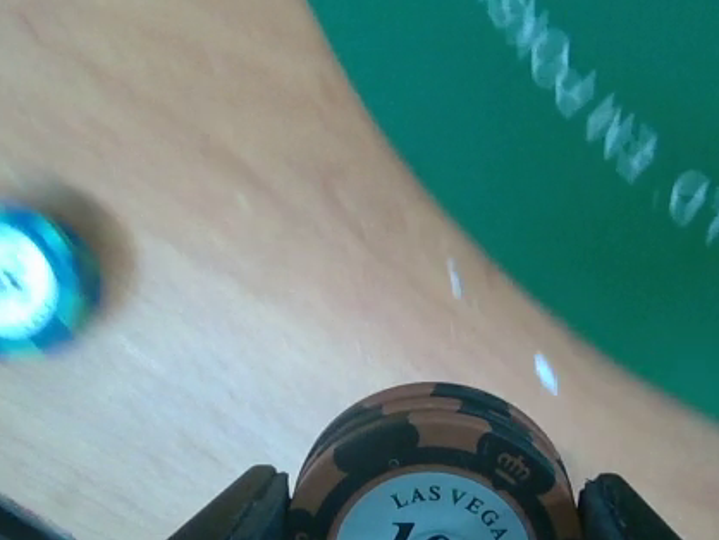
What depth does the camera see the spot at (623, 69) at? Round it. Tell me briefly.
From the lens, the spot at (623, 69) is about 17cm away.

What depth does the camera see the spot at (473, 21) at? Round it. Tell me briefly.
From the lens, the spot at (473, 21) is about 18cm away.

What depth does the camera see the spot at (55, 152) at? Round it. Tell me briefly.
From the lens, the spot at (55, 152) is about 20cm away.

What depth does the camera see the spot at (542, 57) at? Round it. Tell me briefly.
From the lens, the spot at (542, 57) is about 18cm away.

What depth does the camera see the spot at (38, 494) at? Round it. Tell me briefly.
From the lens, the spot at (38, 494) is about 21cm away.

What depth does the camera see the spot at (50, 430) at? Round it. Tell me briefly.
From the lens, the spot at (50, 430) is about 21cm away.

Estimate how far from the lens the spot at (379, 441) is. Round it. Tell me briefly.
The distance from the camera to the spot at (379, 441) is 8cm.

